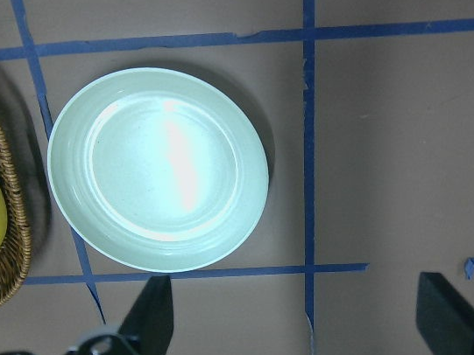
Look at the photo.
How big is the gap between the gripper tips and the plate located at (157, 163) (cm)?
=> 25.7 centimetres, roughly.
